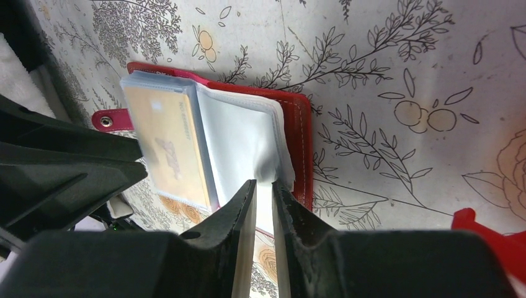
What is the separation between the fingertips and the red cover at (294, 103)? I need it in mm. 51
